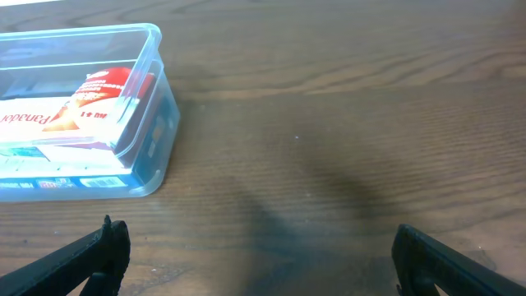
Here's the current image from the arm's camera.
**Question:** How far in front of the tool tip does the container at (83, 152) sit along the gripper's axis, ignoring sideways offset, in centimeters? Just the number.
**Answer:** 11.2

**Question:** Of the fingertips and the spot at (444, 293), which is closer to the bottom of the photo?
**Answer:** the spot at (444, 293)

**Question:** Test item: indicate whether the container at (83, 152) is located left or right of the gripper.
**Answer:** left

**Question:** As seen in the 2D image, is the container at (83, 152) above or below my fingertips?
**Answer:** above

